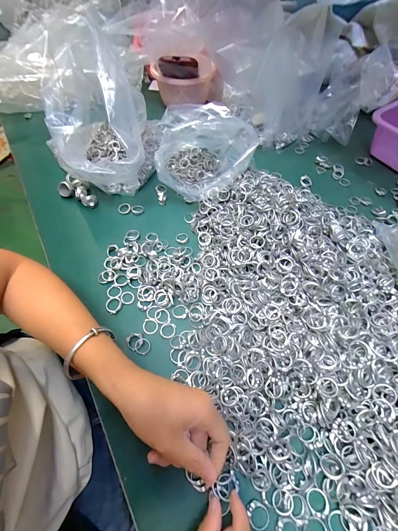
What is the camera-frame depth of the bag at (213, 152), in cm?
46.1
